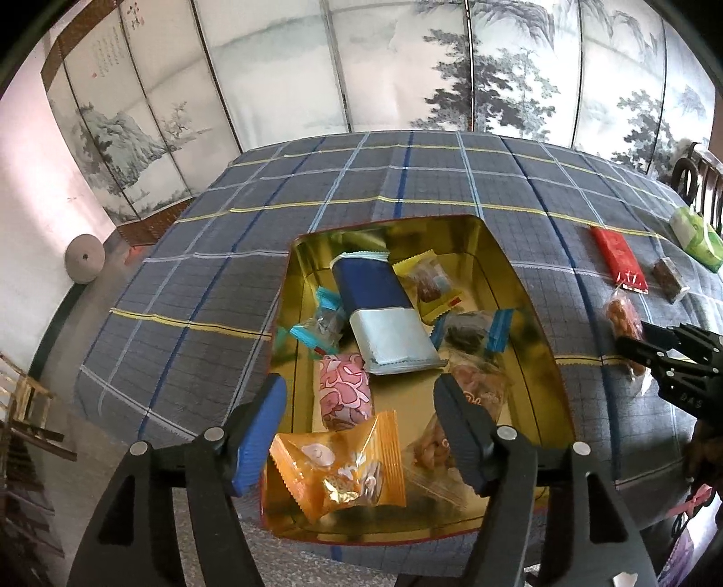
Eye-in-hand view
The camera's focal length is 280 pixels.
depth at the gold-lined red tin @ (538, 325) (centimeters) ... 16
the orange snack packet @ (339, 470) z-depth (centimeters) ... 13
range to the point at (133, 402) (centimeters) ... 21
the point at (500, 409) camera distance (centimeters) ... 16
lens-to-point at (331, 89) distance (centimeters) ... 84
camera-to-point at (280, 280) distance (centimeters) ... 29
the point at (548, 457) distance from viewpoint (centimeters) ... 6
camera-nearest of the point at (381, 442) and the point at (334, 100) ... point at (381, 442)
